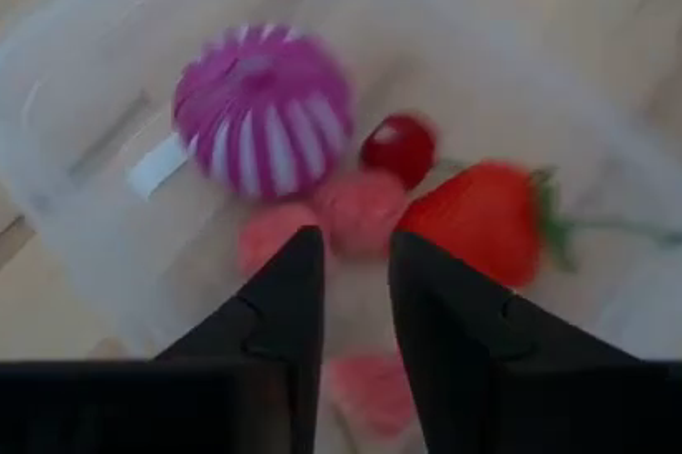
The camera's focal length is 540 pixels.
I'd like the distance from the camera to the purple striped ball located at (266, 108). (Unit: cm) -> Approx. 14.8cm.
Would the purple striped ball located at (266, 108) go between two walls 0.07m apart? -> Yes.
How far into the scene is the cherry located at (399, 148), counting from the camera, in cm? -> Approx. 16.5cm.
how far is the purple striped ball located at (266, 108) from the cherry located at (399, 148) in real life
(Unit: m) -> Approx. 0.044m.
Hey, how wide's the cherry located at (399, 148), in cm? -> Approx. 2.2cm.
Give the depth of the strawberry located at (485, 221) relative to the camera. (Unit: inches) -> Approx. 5.6in.
